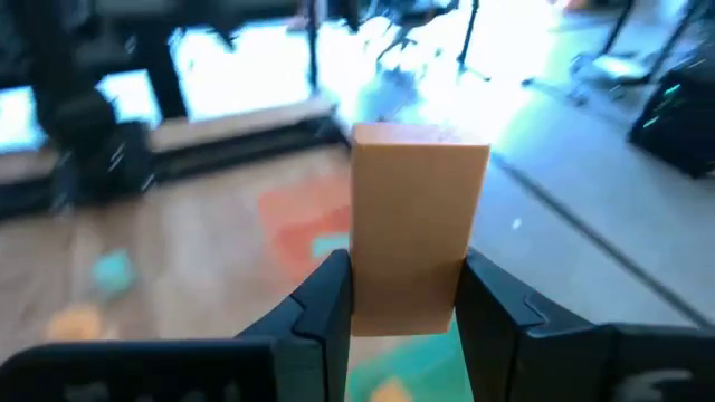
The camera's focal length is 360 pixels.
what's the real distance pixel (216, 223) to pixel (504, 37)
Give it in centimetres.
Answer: Approximately 400 cm
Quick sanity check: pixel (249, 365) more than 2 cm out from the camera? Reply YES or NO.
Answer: YES
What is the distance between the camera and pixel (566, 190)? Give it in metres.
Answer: Approximately 2.11 m
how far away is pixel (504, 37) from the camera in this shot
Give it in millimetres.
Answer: Approximately 3712 mm
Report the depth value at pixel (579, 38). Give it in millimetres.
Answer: Approximately 3808 mm
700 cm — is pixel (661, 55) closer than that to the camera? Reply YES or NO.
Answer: YES
